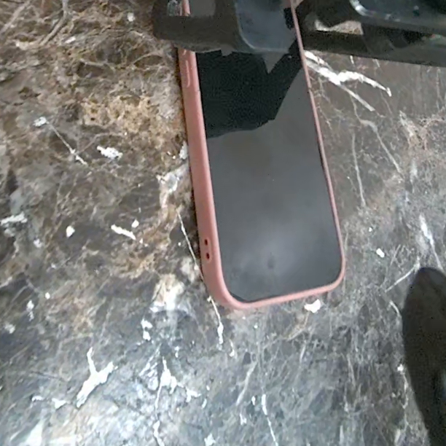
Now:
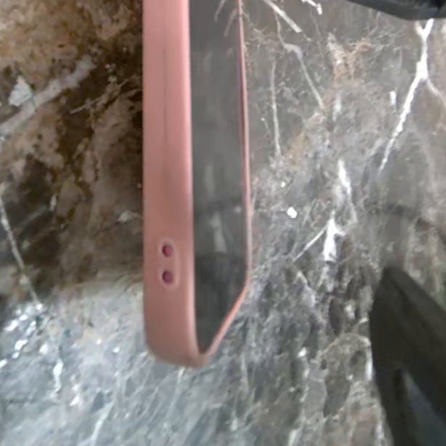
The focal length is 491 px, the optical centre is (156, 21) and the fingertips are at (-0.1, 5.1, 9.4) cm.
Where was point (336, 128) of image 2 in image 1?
[414, 189]
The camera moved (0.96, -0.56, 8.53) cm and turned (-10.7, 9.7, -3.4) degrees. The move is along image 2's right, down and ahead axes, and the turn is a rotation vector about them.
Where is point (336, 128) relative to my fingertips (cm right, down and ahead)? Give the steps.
Same point in image 1: (414, 189)
Lens distortion: small, but non-square pixels can throw off triangulation
Depth by eye ≈ 23.0 cm
Right of the camera ≈ 8.5 cm
Down from the camera ≈ 4.7 cm
Offset = (right, down, depth) − fingertips = (8.5, 4.7, 23.0) − (-0.1, 5.1, 9.4) = (8.6, -0.4, 13.6) cm
If I closed now, would that point be between the fingertips? no
